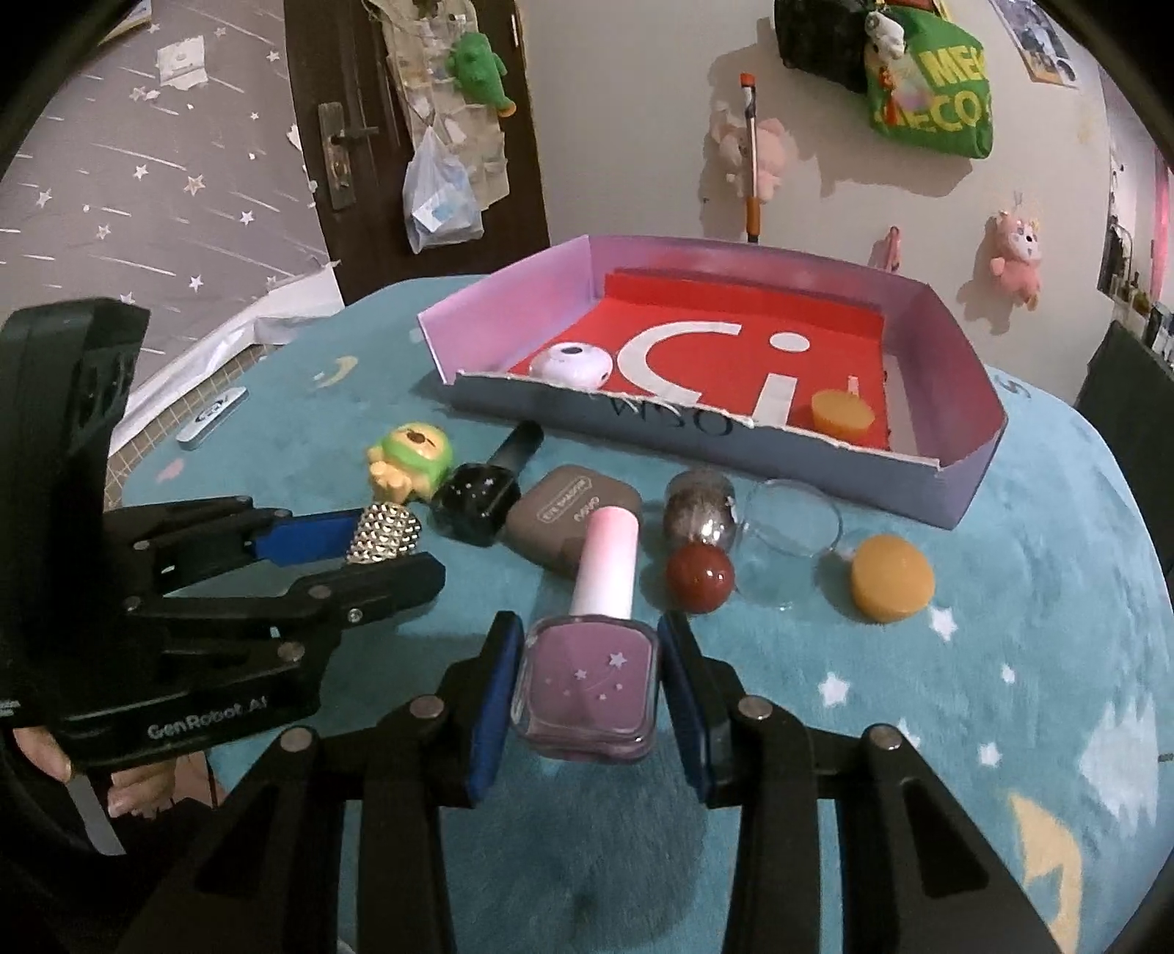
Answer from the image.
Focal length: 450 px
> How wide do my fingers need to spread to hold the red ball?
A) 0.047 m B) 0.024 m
B) 0.024 m
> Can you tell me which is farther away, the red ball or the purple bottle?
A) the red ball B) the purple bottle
A) the red ball
